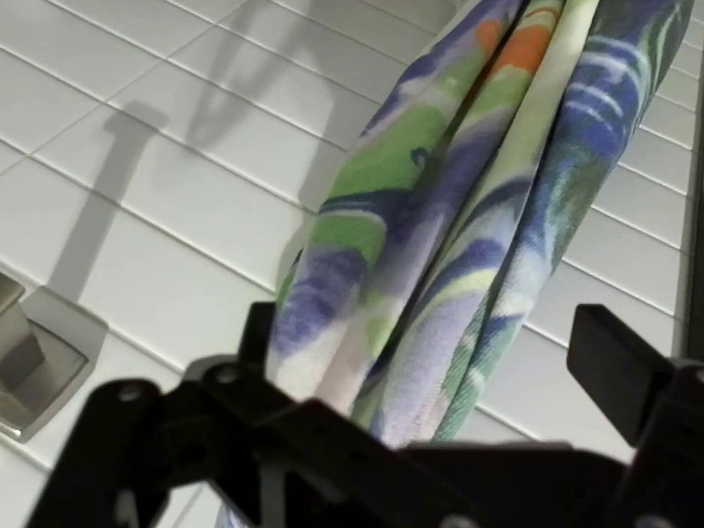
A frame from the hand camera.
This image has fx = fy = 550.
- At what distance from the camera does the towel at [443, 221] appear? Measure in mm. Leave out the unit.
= 274
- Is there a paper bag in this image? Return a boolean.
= false
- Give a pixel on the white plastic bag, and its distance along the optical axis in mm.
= not visible
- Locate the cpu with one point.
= not in this picture
